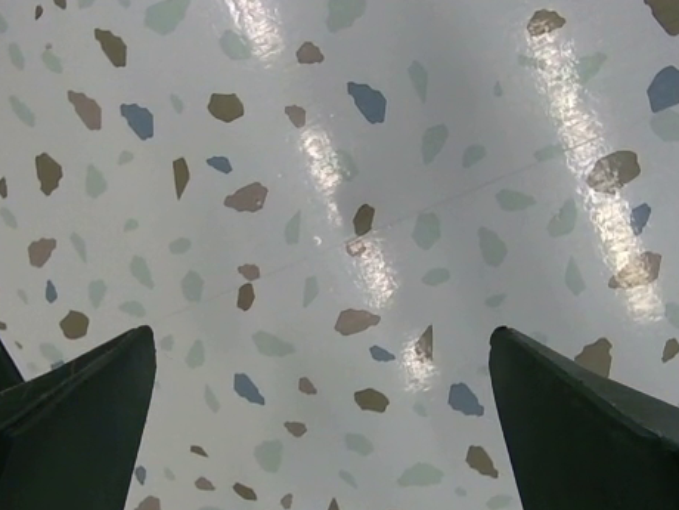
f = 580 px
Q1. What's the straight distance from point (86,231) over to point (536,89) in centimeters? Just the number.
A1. 21.0

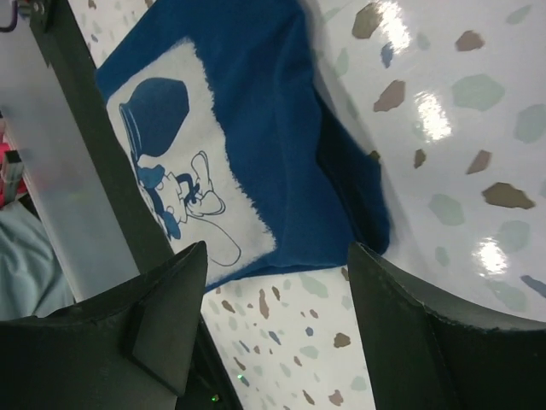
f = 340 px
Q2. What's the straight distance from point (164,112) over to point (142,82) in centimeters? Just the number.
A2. 3.4

